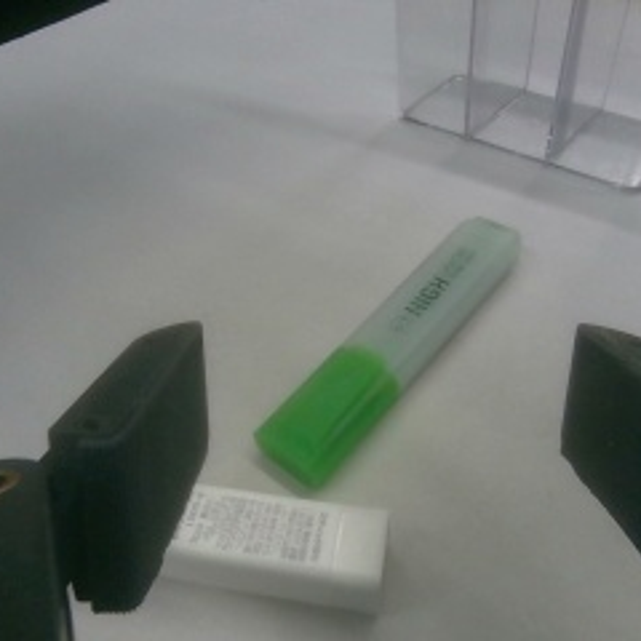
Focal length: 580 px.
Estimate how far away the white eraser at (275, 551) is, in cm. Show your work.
Real span ~ 2.4 cm
Endpoints: (269, 597), (283, 496)
Apparent span = sqrt((283 - 269)**2 + (597 - 496)**2) = 102 px
Distance = focal length * real span / apparent span = 580 * 2.4 / 102 = 13.6 cm
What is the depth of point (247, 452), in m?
0.175
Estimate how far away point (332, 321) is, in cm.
20.9
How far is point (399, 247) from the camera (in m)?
0.232
